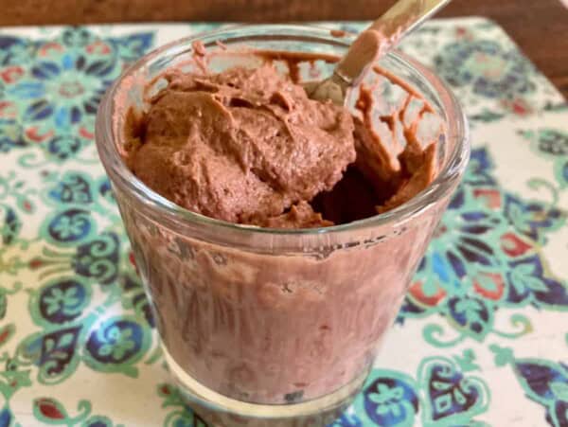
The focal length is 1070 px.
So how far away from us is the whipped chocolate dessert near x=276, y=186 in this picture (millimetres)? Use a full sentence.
The camera sees the whipped chocolate dessert near x=276, y=186 at a depth of 241 mm.
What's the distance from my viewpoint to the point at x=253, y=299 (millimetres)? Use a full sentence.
In this image, the depth of the point at x=253, y=299 is roughly 228 mm.
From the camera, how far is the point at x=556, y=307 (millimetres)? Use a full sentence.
The point at x=556, y=307 lies at roughly 302 mm from the camera.
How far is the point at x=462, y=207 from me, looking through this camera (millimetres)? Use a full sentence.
The point at x=462, y=207 is at a depth of 335 mm.
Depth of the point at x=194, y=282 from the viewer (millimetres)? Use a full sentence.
The camera's distance to the point at x=194, y=282 comes out to 232 mm.
